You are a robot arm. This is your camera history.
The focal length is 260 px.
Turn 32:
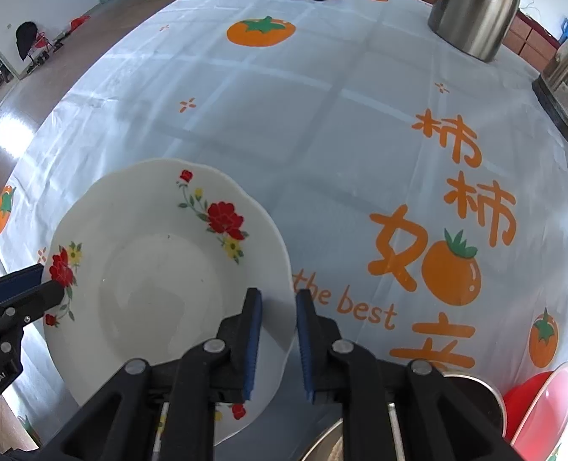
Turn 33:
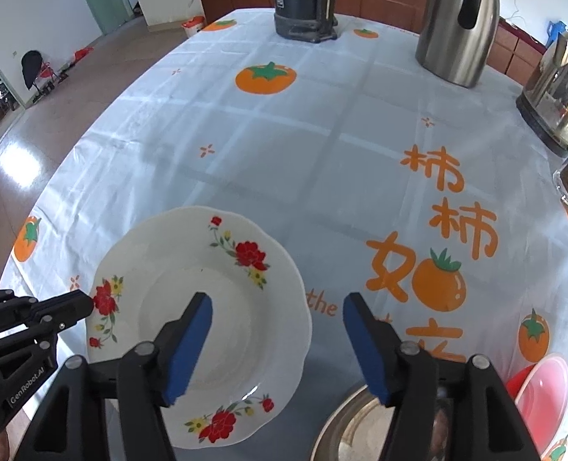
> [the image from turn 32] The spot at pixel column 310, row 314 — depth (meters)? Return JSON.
{"result_m": 0.098}
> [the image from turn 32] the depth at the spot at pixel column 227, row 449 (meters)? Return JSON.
{"result_m": 0.128}
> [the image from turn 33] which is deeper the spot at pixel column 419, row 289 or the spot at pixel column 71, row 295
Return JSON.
{"result": "spot at pixel column 419, row 289"}
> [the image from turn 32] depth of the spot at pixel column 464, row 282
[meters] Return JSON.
{"result_m": 0.158}
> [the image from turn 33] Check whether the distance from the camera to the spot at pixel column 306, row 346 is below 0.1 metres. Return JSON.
{"result": false}
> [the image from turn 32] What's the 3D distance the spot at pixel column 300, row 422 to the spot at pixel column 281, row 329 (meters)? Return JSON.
{"result_m": 0.080}
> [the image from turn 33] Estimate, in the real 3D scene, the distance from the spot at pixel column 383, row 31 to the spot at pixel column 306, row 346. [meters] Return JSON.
{"result_m": 0.608}
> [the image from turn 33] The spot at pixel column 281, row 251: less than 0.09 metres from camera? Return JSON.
{"result": false}
